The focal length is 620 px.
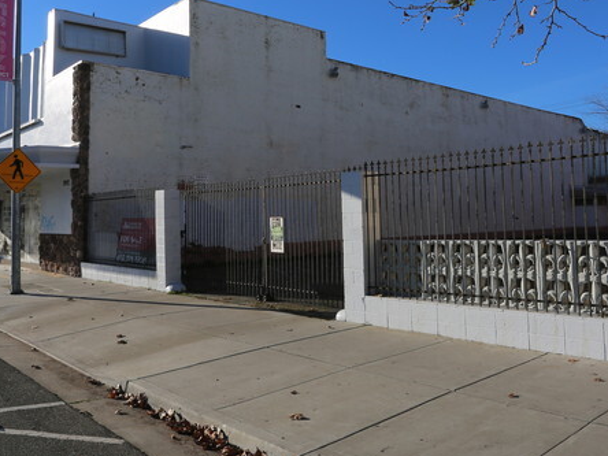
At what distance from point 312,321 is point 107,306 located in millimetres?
4437

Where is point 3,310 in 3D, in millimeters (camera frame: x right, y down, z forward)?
(-5782, 1553, 12013)

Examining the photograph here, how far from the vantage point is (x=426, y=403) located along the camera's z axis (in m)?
5.71

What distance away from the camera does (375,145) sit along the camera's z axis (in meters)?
25.0

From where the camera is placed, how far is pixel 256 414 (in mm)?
5560

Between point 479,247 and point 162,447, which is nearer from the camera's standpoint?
point 162,447

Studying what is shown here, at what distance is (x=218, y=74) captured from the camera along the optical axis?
20300 millimetres

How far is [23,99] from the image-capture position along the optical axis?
24202 millimetres

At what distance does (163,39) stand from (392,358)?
1736 cm

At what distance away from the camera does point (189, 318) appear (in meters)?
10.4

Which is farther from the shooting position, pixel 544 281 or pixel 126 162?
pixel 126 162

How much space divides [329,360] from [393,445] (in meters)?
2.64

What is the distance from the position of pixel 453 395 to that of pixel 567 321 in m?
2.07

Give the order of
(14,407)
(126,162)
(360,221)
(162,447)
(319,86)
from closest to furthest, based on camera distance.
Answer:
(162,447) < (14,407) < (360,221) < (126,162) < (319,86)

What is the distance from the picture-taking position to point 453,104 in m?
28.4

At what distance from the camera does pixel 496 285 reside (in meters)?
8.02

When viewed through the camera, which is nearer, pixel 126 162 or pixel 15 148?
pixel 15 148

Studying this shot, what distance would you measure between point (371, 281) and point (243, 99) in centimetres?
1295

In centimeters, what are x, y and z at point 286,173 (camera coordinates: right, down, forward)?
(-63, -198, 2207)

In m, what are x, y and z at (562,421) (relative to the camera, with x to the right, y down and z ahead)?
(2.04, 1.52, 5.15)

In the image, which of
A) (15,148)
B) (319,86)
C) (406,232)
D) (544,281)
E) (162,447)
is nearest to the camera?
(162,447)

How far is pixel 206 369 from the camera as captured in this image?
23.6ft

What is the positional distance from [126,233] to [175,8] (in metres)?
9.16
